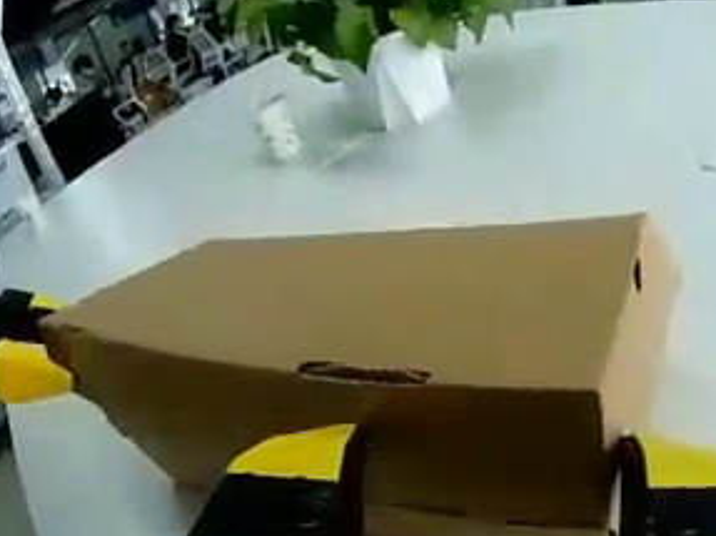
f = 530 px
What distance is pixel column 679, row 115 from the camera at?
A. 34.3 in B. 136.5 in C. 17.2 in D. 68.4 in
C
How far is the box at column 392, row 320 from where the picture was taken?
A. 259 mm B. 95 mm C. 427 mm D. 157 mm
D
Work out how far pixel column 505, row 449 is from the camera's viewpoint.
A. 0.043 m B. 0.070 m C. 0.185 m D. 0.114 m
D
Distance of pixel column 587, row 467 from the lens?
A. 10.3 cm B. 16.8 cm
A
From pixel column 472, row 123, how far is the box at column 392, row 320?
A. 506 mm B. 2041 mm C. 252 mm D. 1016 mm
A
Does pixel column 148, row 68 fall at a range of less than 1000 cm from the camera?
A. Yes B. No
A
